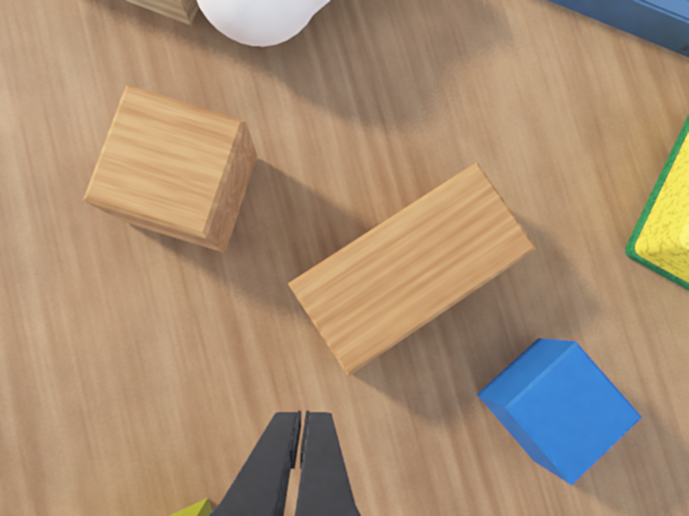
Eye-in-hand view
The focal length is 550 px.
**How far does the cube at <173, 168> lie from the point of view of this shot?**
0.165 metres

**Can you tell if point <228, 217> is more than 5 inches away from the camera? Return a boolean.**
True

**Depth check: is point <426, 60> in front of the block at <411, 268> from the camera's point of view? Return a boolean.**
False

